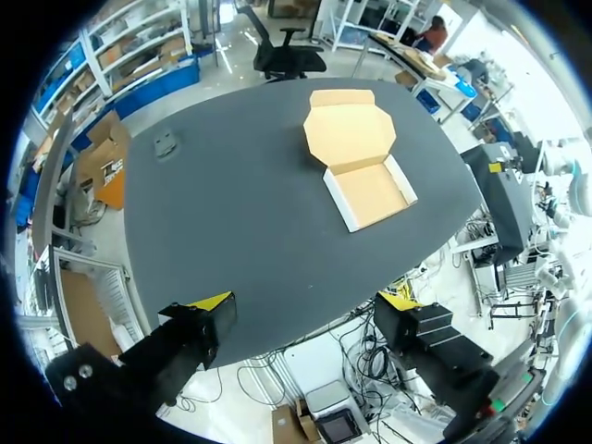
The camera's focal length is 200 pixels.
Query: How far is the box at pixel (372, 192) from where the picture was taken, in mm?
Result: 456
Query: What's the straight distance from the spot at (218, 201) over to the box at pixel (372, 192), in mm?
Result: 360
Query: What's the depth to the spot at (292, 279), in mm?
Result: 373
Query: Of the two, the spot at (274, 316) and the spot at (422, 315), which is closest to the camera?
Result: spot at (422, 315)
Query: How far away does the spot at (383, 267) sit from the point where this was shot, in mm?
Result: 409
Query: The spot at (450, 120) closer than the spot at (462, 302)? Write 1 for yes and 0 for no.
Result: 0
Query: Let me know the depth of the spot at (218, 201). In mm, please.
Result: 390
